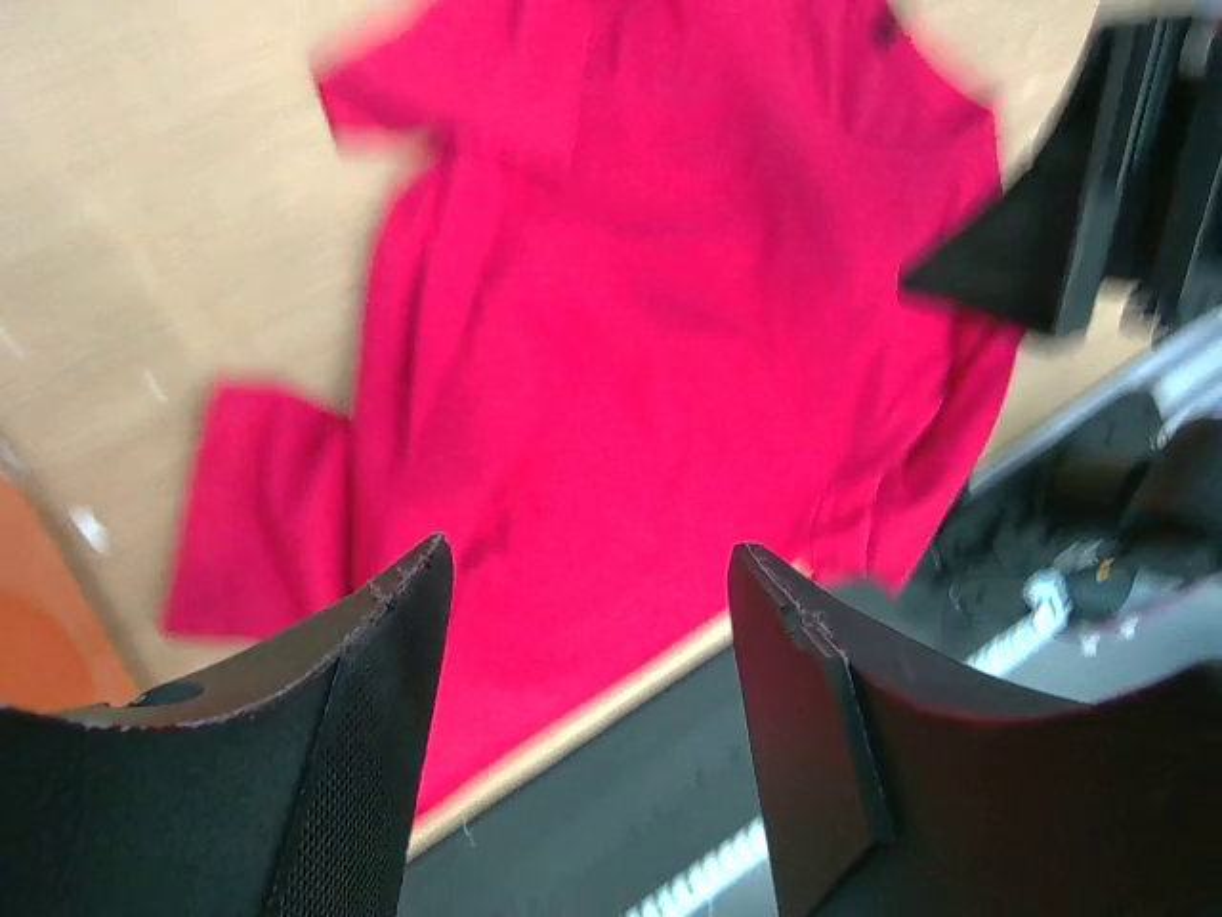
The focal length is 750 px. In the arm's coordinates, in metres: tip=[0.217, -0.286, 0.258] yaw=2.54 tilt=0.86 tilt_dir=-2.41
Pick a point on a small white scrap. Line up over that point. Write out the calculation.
Small white scrap: at (83, 516)
Spot straight below the gripper: (478, 479)
Gap right in the picture ≈ -0.177 m
Gap up in the picture ≈ -0.014 m
Picture right, in the arm's axes = (cos(yaw), sin(yaw)) = (cos(2.54), sin(2.54)) = (-0.824, 0.566)
Picture up, in the arm's axes = (-sin(yaw), cos(yaw)) = (-0.566, -0.824)
Move = gap right * picture right + gap up * picture up = -0.177 * (-0.824, 0.566) + (-0.014) * (-0.566, -0.824) = (0.154, -0.089) m
Target = tip + move = (0.217, -0.286) + (0.154, -0.089) = (0.371, -0.375) m
Distance to move = sqrt(0.154^2 + (-0.089)^2) = 0.178 m
Lined up to begin with (within 0.02 m)? 0.178 >= 0.02, so no
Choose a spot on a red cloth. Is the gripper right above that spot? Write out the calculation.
Red cloth: at (646, 354)
Spot straight below the gripper: (478, 479)
Gap right in the picture ≈ 0.089 m
Gap up in the picture ≈ 0.065 m
Picture right, in the arm's axes = (cos(yaw), sin(yaw)) = (cos(2.54), sin(2.54)) = (-0.824, 0.566)
Picture up, in the arm's axes = (-sin(yaw), cos(yaw)) = (-0.566, -0.824)
Move = gap right * picture right + gap up * picture up = 0.089 * (-0.824, 0.566) + 0.065 * (-0.566, -0.824) = (-0.110, -0.003) m
Target = tip + move = (0.217, -0.286) + (-0.110, -0.003) = (0.107, -0.289) m
Distance to move = sqrt((-0.110)^2 + (-0.003)^2) = 0.110 m
Lined up (within 0.02 m)? 0.110 >= 0.02, so no
